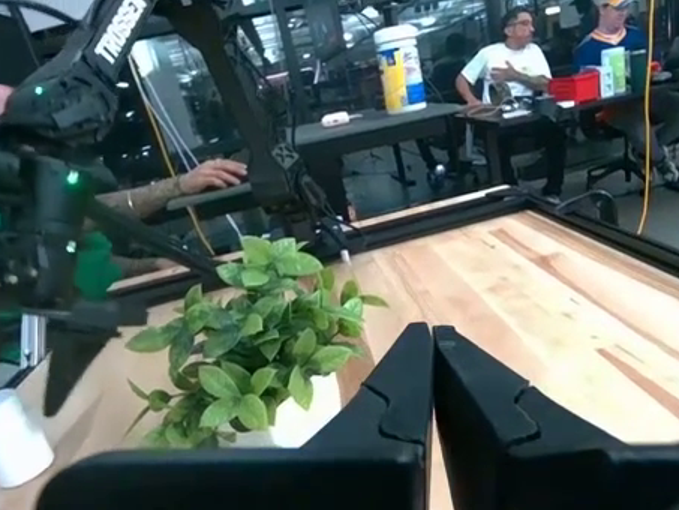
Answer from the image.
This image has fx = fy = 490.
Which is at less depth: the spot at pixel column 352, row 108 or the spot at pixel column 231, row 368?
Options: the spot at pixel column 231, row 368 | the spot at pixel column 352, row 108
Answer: the spot at pixel column 231, row 368
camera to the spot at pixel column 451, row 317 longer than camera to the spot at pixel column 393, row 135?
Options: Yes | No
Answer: No
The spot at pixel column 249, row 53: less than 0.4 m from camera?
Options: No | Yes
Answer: No
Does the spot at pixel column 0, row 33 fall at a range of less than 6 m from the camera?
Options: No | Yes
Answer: Yes
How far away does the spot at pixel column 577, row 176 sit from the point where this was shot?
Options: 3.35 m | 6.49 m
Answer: 3.35 m
